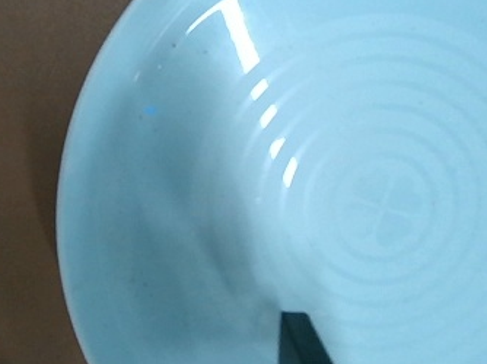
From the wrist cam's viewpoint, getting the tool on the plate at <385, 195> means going up.
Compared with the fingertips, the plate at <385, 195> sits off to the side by 3 in to the right.
